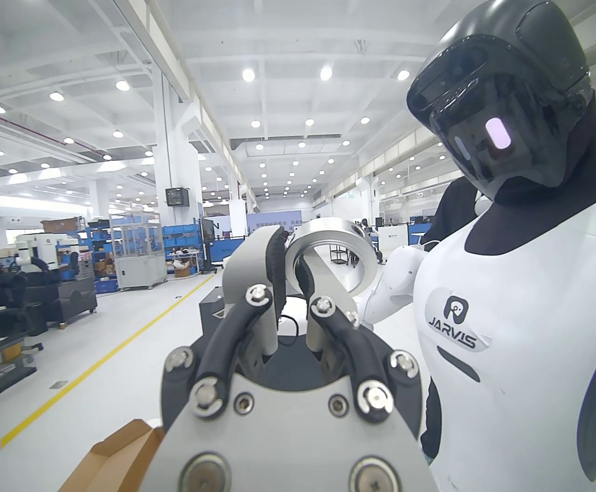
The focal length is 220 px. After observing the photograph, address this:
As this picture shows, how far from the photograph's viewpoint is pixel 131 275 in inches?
222.69

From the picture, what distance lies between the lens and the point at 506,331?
0.211 m

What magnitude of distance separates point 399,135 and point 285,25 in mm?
5486

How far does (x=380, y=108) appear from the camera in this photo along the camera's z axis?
651.1 cm

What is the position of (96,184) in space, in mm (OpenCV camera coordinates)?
(-6381, -2117, 6987)

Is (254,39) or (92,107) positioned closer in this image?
(254,39)

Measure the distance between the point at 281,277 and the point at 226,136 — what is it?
8.337 metres

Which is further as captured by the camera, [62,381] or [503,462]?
[62,381]

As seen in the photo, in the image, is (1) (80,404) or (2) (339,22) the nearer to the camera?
(1) (80,404)

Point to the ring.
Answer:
(334, 260)

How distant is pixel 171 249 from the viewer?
7.010m

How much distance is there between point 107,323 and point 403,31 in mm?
7523

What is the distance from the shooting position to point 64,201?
668.2 cm

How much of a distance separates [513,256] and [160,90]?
6250 mm

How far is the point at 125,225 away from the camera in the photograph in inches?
228.94

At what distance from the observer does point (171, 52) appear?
3.909 meters

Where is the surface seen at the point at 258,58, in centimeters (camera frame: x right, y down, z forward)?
(-64.6, -387.8, 435.8)

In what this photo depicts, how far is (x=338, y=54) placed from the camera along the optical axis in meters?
4.419
